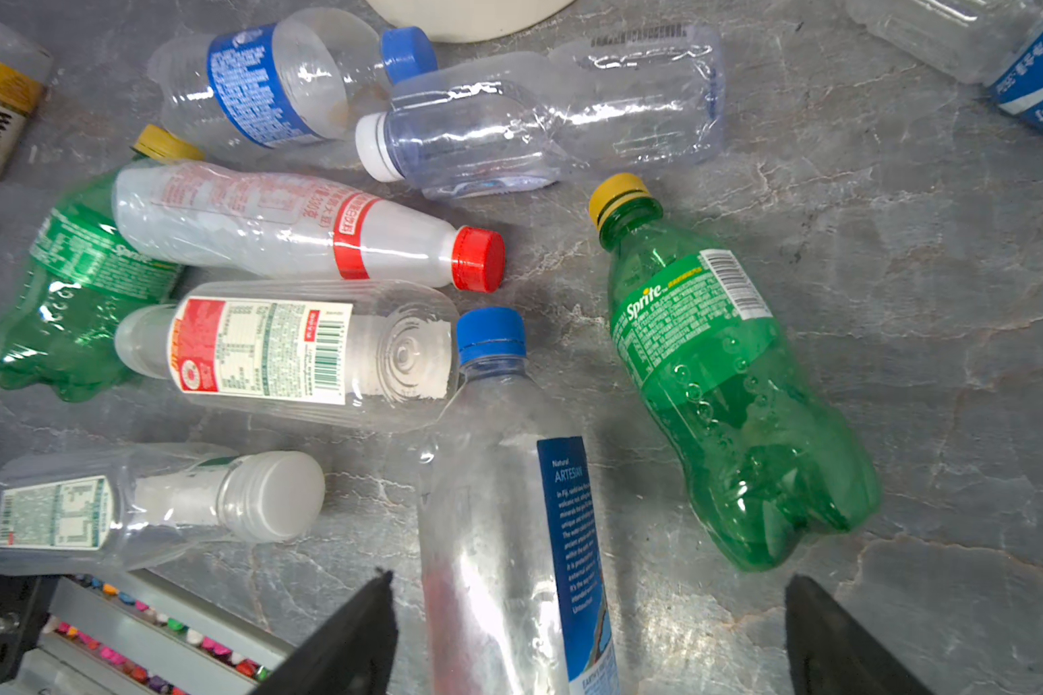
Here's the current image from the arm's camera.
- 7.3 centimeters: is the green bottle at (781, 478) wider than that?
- no
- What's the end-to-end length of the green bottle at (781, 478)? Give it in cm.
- 15.4 centimeters, roughly.
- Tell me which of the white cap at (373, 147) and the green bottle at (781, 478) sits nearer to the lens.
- The green bottle sits closer.
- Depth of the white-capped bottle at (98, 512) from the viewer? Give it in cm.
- 21.3 centimeters from the camera.
